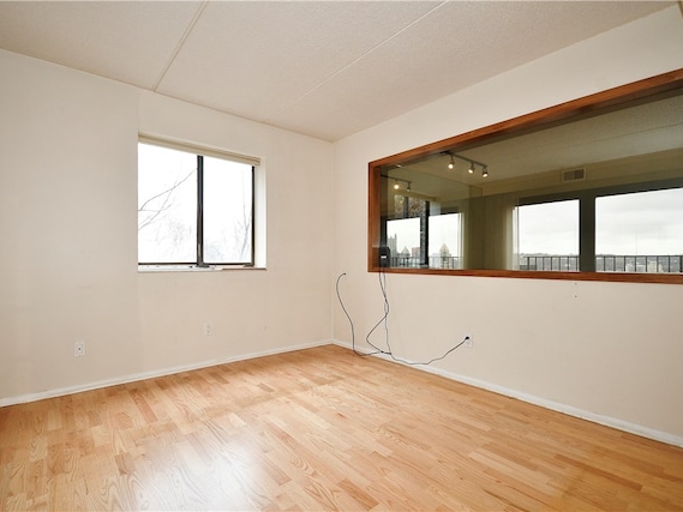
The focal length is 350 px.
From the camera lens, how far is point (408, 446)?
2.02 m

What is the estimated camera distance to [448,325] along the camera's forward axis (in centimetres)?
324

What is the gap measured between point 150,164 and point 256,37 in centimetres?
168

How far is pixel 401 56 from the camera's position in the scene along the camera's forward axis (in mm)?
2622

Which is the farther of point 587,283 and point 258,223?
point 258,223

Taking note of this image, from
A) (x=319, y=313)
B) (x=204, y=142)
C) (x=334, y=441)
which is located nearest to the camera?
(x=334, y=441)

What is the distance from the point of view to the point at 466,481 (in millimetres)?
1714

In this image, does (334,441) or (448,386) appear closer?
(334,441)

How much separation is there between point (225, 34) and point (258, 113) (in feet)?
4.23

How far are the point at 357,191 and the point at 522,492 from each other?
3.25m

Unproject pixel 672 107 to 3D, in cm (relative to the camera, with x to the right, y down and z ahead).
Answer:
(203, -91, 217)

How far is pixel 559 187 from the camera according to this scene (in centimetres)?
267

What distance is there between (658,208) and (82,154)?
4150 millimetres

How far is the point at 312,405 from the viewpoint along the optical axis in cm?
257

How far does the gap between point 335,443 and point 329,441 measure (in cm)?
4

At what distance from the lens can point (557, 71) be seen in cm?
254

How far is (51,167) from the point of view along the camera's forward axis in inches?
107

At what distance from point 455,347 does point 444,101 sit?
2.25 metres

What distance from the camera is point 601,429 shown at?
2.23 metres

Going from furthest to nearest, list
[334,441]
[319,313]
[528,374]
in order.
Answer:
[319,313] → [528,374] → [334,441]

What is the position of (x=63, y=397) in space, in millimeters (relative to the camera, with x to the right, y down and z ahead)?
(-2112, 1075, 2694)

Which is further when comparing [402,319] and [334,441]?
[402,319]

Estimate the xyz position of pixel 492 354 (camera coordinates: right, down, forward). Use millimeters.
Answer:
(1242, 808, 2906)
